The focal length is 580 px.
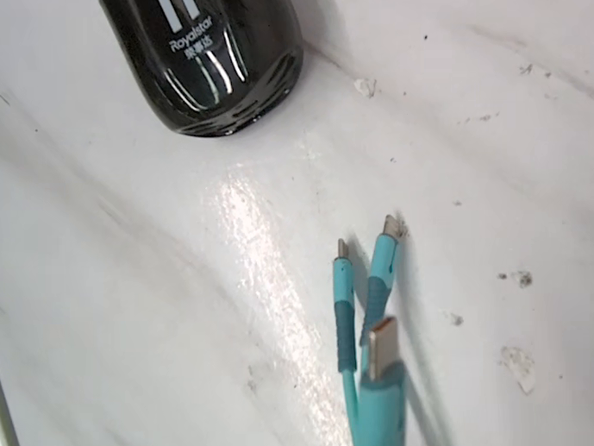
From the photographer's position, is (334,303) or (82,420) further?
(82,420)

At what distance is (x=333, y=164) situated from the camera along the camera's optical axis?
0.189 metres

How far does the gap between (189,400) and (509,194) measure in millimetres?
125

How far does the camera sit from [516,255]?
16.4cm

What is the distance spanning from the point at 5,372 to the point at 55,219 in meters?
0.057

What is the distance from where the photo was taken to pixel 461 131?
17.2 cm

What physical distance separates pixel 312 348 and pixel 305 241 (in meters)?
0.032

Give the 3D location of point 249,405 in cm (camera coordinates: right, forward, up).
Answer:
(-1.4, 19.7, -5.6)

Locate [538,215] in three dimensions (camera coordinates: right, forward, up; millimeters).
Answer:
(72, 162, 2)

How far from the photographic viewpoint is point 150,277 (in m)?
0.215

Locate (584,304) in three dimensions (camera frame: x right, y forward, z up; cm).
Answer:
(8.3, 15.6, -2.2)

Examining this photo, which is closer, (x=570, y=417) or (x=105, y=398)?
(x=570, y=417)

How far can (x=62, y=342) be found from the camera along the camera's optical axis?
0.228 m

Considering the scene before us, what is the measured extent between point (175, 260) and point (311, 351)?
0.058m

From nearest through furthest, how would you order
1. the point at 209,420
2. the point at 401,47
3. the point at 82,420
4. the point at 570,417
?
the point at 570,417 < the point at 401,47 < the point at 209,420 < the point at 82,420

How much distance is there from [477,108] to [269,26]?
0.067 meters

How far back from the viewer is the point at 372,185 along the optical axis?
18.3 centimetres

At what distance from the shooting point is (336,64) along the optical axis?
19.0 centimetres

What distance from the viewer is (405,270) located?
177 mm

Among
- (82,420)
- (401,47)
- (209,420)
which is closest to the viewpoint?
(401,47)

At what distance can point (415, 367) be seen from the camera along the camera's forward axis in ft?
0.571

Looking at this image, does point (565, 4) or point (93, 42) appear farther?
point (93, 42)

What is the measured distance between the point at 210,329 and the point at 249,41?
9.0cm
